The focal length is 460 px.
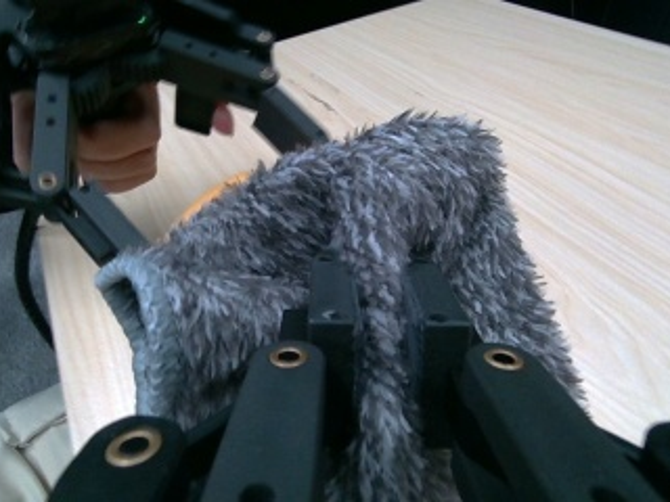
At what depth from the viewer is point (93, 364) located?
237 millimetres

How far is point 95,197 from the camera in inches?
5.77

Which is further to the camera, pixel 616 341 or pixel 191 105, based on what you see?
pixel 616 341

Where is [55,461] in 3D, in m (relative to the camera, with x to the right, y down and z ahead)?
(-0.186, 0.140, 0.296)

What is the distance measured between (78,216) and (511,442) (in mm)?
145

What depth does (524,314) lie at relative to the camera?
10.7cm

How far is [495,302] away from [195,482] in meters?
0.073

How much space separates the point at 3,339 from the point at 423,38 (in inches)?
49.56

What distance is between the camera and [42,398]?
340mm

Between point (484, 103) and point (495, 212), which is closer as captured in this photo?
point (495, 212)

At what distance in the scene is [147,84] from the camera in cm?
20.7

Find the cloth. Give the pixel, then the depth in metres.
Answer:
[352, 229], 0.093 metres

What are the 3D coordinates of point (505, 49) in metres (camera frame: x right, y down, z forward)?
(0.184, -0.218, 0.494)

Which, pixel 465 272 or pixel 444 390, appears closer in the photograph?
pixel 444 390

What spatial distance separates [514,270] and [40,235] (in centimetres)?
33.1

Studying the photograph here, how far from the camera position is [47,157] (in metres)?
0.146

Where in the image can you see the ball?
(216, 193)

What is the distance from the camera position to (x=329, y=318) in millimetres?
74

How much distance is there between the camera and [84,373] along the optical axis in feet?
0.767
